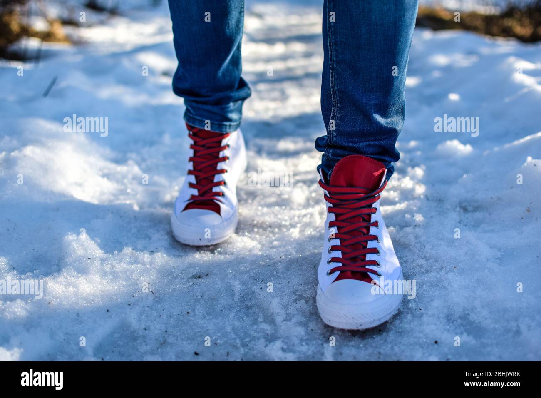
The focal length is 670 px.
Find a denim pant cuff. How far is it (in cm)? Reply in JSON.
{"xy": [212, 124], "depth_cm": 96.2}
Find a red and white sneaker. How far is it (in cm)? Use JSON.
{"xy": [356, 249], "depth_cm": 82.6}
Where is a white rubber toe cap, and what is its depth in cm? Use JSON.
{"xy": [356, 304], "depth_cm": 77.8}
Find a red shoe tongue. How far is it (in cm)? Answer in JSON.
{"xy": [357, 178], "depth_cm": 82.2}
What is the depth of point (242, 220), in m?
0.993
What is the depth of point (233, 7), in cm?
89.5
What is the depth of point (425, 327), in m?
0.783
